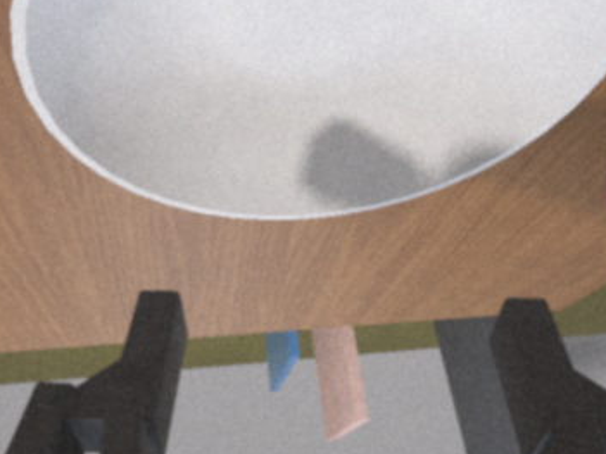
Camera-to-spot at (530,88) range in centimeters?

19.1 centimetres

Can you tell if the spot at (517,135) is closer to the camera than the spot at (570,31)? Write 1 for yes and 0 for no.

0

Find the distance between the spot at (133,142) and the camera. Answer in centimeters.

19.1 centimetres

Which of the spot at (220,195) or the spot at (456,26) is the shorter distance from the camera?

the spot at (456,26)

